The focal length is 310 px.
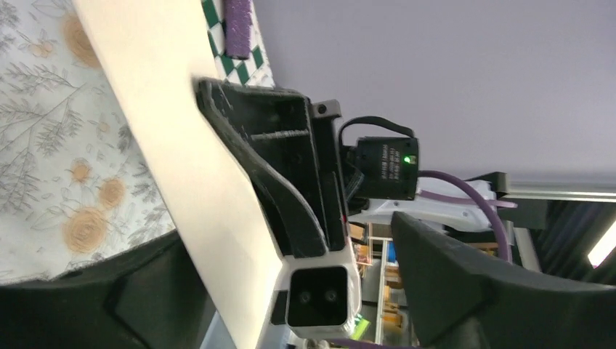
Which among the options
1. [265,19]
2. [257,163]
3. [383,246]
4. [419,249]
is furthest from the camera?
[383,246]

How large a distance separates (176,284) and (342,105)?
0.69 meters

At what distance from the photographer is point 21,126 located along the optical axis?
233 mm

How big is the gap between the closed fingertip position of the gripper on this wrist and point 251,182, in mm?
36

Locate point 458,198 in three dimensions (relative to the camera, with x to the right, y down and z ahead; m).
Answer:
(0.201, 0.027, 0.420)

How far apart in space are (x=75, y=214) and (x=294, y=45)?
53.2cm

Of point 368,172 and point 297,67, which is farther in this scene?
point 297,67

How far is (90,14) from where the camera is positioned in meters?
0.08

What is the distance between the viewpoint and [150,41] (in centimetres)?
9.9

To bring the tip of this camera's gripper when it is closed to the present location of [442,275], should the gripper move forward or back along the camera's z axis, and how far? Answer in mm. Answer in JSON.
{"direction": "back", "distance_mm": 67}

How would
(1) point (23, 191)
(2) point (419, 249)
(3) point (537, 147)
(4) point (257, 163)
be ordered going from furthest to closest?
(3) point (537, 147), (1) point (23, 191), (4) point (257, 163), (2) point (419, 249)

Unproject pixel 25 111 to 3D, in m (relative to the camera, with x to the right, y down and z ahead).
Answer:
(-0.217, -0.050, 0.235)

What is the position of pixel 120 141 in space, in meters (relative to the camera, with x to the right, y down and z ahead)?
(-0.192, -0.037, 0.316)

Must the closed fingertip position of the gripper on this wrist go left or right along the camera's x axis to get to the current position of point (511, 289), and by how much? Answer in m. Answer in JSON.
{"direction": "right", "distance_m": 0.039}

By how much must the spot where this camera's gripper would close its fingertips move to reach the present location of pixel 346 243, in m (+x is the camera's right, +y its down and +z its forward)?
(0.026, 0.023, 0.053)

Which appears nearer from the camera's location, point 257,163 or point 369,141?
point 257,163

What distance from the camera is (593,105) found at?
0.60 metres

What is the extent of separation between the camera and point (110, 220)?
308 mm

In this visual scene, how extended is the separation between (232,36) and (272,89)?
14.77 inches

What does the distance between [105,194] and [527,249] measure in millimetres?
4228

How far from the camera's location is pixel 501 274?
7.2 centimetres

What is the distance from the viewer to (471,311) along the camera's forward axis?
6.8 cm

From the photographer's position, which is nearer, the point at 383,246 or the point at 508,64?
the point at 508,64

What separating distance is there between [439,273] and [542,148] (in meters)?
0.79

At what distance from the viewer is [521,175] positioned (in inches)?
29.75

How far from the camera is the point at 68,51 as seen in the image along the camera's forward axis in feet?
0.87

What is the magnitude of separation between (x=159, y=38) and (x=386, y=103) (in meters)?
0.66
